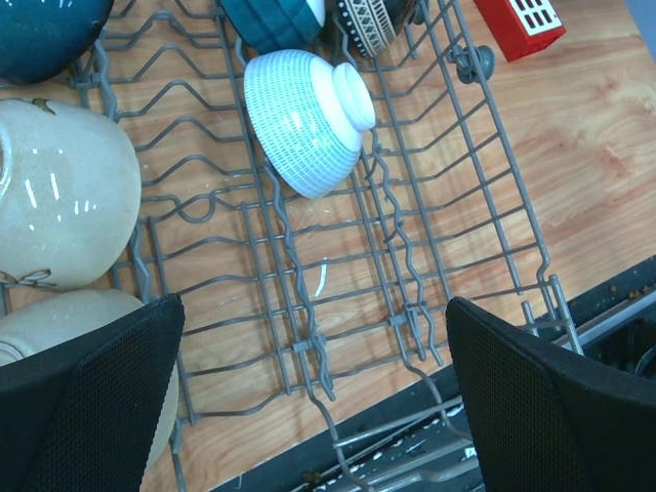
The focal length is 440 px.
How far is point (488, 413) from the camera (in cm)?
11.4
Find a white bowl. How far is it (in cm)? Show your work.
Position in the image: (311, 110)
Endpoints: (282, 50), (343, 180)
Size in pixels = √((343 − 282)² + (180 − 50)²) = 144 px
True size ≈ 9.7 cm
Distance from the camera = focal length × true size / size in pixels = 440 × 9.7 / 144 = 29.6 cm
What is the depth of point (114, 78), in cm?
33.9
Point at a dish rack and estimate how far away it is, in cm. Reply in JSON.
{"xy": [432, 205], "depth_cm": 41.1}
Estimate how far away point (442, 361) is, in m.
0.38
